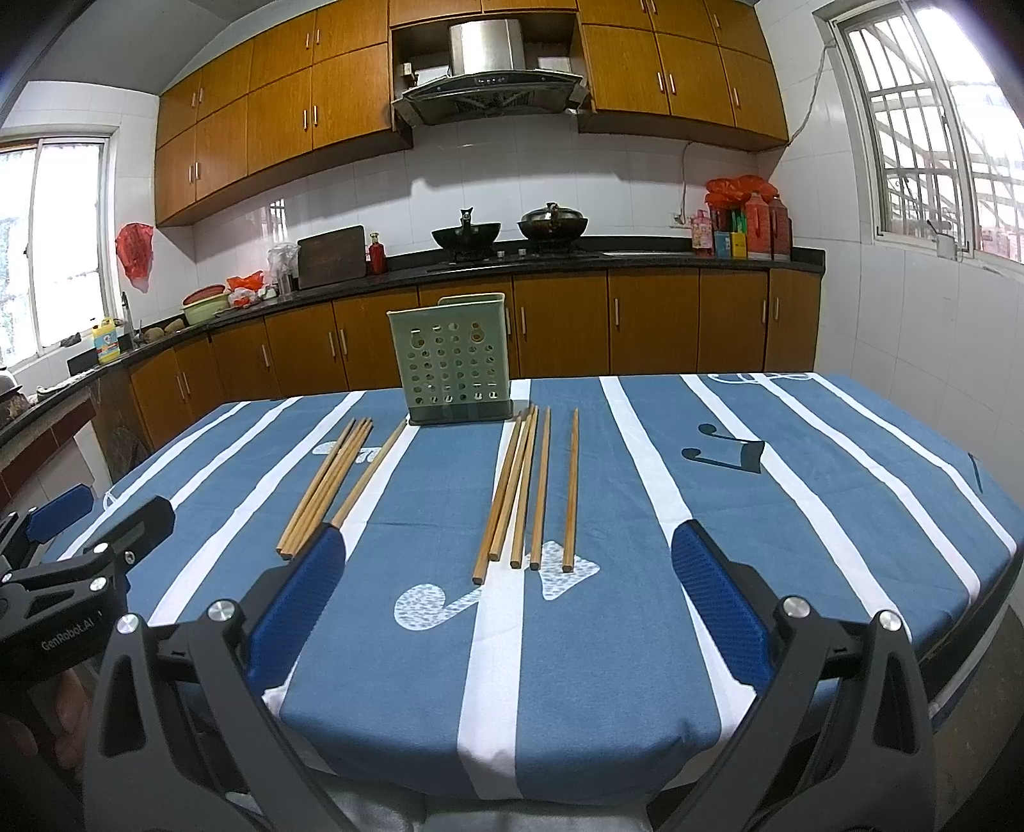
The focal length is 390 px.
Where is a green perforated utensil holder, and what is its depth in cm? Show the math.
Position in the image: (449, 347)
Edges: (397, 363), (506, 355)
Span in the image = sqrt((506 - 397)^2 + (363 - 355)^2) = 109 px
Physical span ≈ 13.1 cm
Distance = focal length * physical span / span in the image = 390 * 13.1 / 109 = 46.9 cm
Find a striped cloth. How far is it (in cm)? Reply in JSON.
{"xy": [588, 686], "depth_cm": 16.8}
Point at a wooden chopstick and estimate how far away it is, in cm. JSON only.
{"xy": [574, 446], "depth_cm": 40.1}
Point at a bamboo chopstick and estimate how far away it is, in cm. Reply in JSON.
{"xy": [360, 484], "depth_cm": 35.9}
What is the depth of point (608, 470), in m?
0.360
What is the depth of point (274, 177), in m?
1.581
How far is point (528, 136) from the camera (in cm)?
171.8
